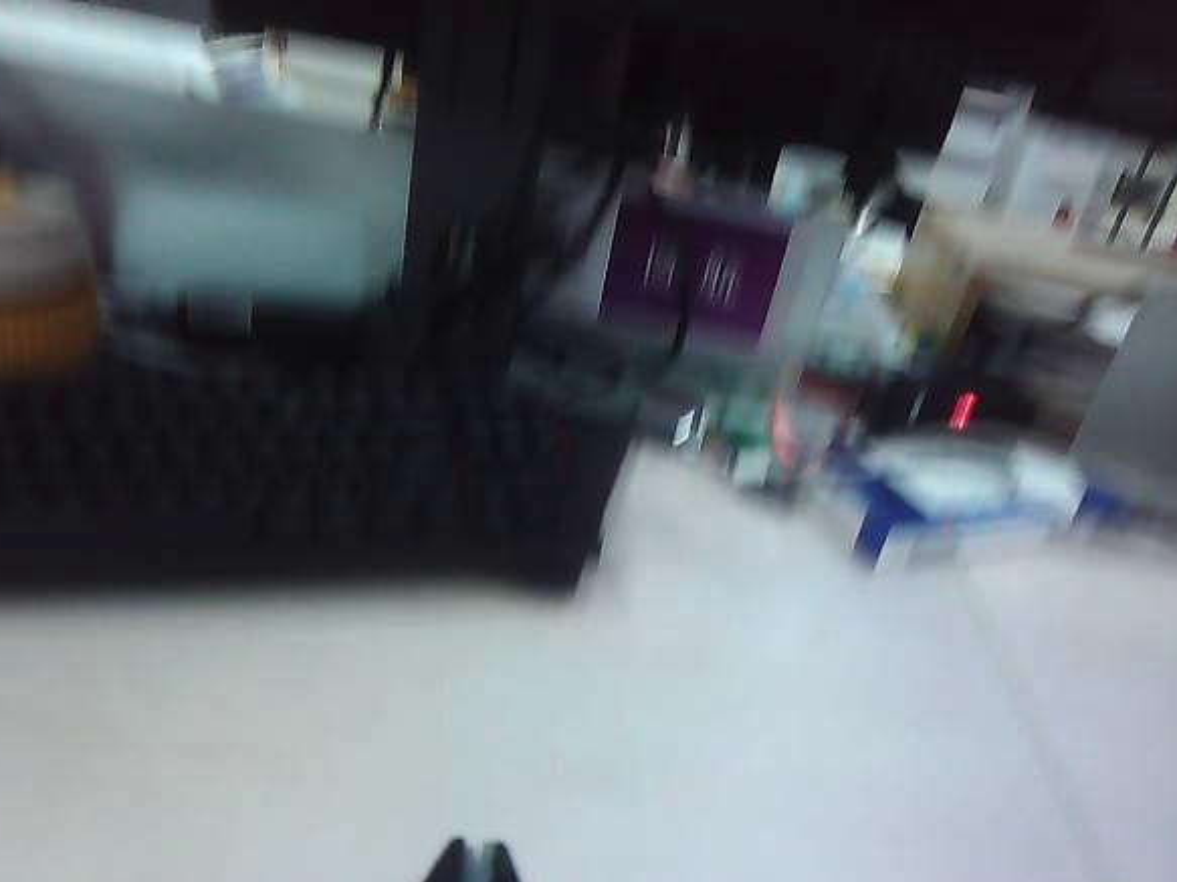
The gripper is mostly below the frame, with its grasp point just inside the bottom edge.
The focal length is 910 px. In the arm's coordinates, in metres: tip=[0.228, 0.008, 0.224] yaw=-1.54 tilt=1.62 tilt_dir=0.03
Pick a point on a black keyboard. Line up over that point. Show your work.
Black keyboard: pixel (249, 475)
Going straight down, the gripper lands: below the image
Offset right in the image ≈ -0.130 m
Offset up in the image ≈ 0.332 m
Image right, in the arm's axes = (cos(yaw), sin(yaw)) = (cos(-1.54), sin(-1.54)) = (0.031, -1.000)
Image up, in the arm's axes = (-sin(yaw), cos(yaw)) = (1.000, 0.031)
Move = offset right * image right + offset up * image up = -0.130 * (0.031, -1.000) + 0.332 * (1.000, 0.031) = (0.328, 0.140) m
New position = tip + move = (0.228, 0.008) + (0.328, 0.140) = (0.556, 0.148) m
Distance to move = sqrt(0.328^2 + 0.140^2) = 0.357 m
Lined up to begin with (within 0.02 m)? 0.357 >= 0.02, so no
